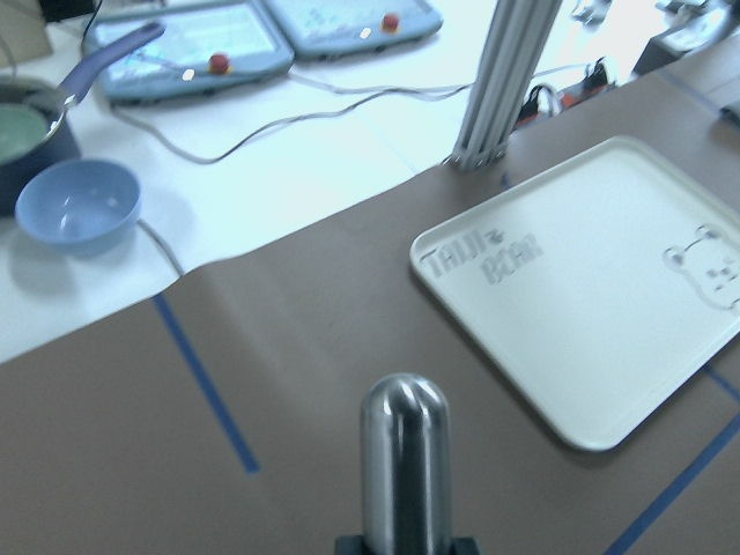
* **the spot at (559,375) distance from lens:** 48.3 centimetres
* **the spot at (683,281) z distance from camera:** 56.7 centimetres
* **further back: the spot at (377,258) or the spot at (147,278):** The spot at (147,278)
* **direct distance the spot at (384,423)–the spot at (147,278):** 56.5 centimetres
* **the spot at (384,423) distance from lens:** 13.2 centimetres
